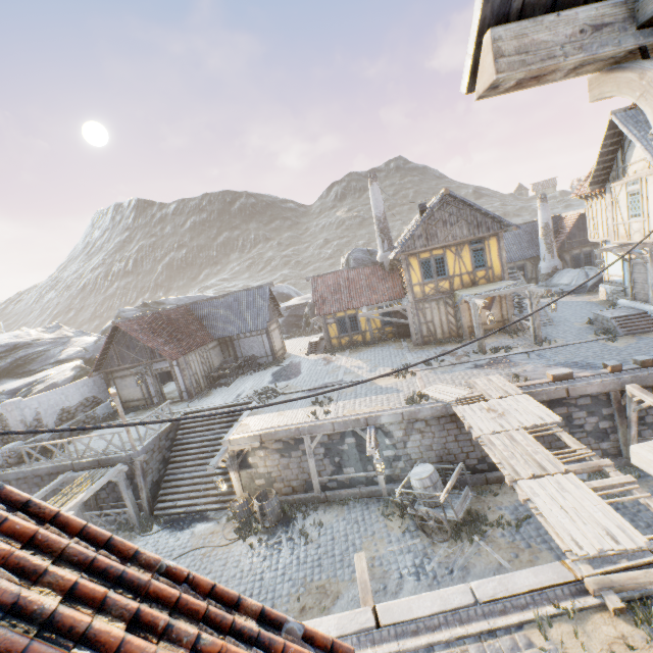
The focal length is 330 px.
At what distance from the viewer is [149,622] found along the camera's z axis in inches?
85.6

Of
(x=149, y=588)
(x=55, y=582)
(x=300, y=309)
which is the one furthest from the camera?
(x=300, y=309)

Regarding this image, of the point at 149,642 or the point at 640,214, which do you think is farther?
the point at 640,214

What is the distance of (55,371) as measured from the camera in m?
26.4

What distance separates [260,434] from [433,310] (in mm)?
12839

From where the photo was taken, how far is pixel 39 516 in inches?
94.1

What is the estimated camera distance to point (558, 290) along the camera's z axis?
84.9 ft

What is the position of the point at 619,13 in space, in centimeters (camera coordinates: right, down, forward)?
(158, -168, 176)

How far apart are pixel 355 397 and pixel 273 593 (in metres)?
7.85

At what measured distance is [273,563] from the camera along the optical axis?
37.3 feet

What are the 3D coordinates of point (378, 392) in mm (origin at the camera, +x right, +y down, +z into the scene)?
(2440, 3116, 15461)

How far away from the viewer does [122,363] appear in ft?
68.8

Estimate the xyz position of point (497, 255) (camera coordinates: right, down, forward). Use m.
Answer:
(10.14, -4.21, 19.38)

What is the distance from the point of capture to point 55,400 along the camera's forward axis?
1909 centimetres

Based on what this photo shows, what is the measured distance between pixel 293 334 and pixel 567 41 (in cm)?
3367

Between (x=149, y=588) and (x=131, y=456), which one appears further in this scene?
(x=131, y=456)

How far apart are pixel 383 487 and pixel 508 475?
6240mm

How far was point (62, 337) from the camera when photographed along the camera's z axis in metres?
32.6

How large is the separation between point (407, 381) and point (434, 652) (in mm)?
11346

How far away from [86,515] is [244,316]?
14.6 m

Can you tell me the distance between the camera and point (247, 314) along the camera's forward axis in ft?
82.7

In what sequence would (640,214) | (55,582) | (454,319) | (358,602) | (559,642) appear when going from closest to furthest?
(55,582)
(559,642)
(358,602)
(640,214)
(454,319)

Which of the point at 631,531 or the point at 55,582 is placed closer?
the point at 55,582
